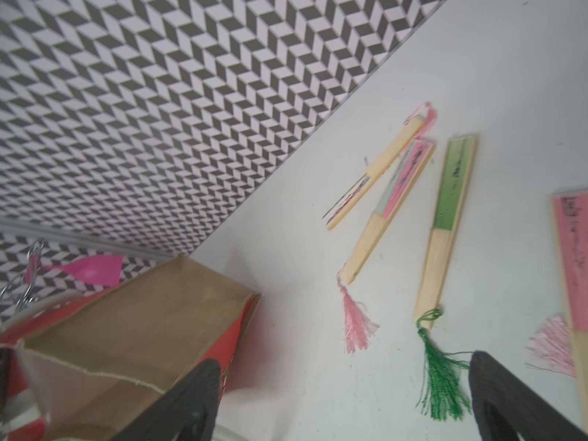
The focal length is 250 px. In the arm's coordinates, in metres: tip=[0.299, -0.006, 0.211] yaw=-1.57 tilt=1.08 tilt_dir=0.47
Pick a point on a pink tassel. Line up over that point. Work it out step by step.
Pink tassel: pixel (360, 328)
Spot straight below the gripper: (455, 357)
Offset right in the image ~ -0.104 m
Offset up in the image ~ 0.029 m
Image right, in the arm's axes = (cos(yaw), sin(yaw)) = (cos(-1.57), sin(-1.57)) = (0.001, -1.000)
Image up, in the arm's axes = (-sin(yaw), cos(yaw)) = (1.000, 0.001)
Move = offset right * image right + offset up * image up = -0.104 * (0.001, -1.000) + 0.029 * (1.000, 0.001) = (0.029, 0.104) m
Target = tip + move = (0.299, -0.006) + (0.029, 0.104) = (0.328, 0.098) m
Length of the move = sqrt(0.029**2 + 0.104**2) = 0.108 m
Lined up already (within 0.02 m)? 0.108 >= 0.02, so no
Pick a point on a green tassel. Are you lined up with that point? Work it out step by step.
Green tassel: pixel (444, 398)
Spot straight below the gripper: (455, 357)
Offset right in the image ~ -0.018 m
Offset up in the image ~ -0.033 m
Image right, in the arm's axes = (cos(yaw), sin(yaw)) = (cos(-1.57), sin(-1.57)) = (0.001, -1.000)
Image up, in the arm's axes = (-sin(yaw), cos(yaw)) = (1.000, 0.001)
Move = offset right * image right + offset up * image up = -0.018 * (0.001, -1.000) + (-0.033) * (1.000, 0.001) = (-0.033, 0.018) m
Target = tip + move = (0.299, -0.006) + (-0.033, 0.018) = (0.266, 0.012) m
Length of the move = sqrt((-0.033)**2 + 0.018**2) = 0.038 m
Lined up (within 0.02 m)? 0.038 >= 0.02, so no
